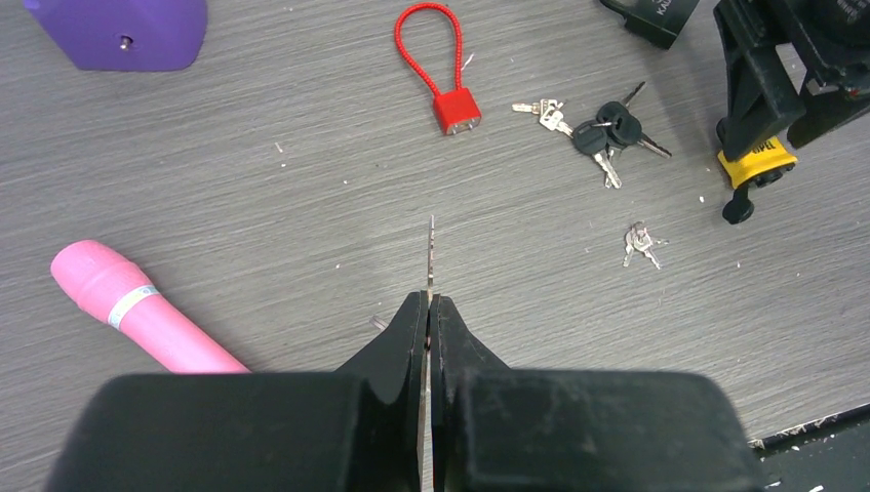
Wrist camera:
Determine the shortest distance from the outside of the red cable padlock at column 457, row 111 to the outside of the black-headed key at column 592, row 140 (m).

0.082

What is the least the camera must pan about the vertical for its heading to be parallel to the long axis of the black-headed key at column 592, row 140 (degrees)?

43

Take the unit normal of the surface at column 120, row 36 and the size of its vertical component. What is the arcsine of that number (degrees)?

10

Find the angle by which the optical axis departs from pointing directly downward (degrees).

15

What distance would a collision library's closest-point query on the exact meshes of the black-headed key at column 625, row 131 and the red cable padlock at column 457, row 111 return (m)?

0.107

